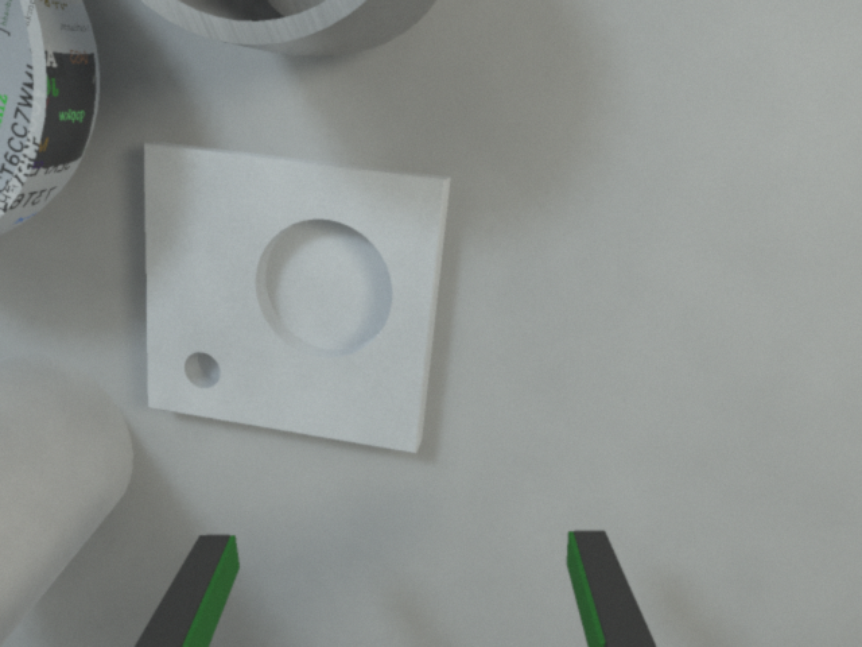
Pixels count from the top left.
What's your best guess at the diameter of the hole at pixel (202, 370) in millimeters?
~12 millimeters.
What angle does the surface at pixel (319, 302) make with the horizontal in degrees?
~0°.
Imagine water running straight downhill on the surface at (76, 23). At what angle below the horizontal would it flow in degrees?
~79°.
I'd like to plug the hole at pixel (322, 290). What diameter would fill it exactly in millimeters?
~40 millimeters.
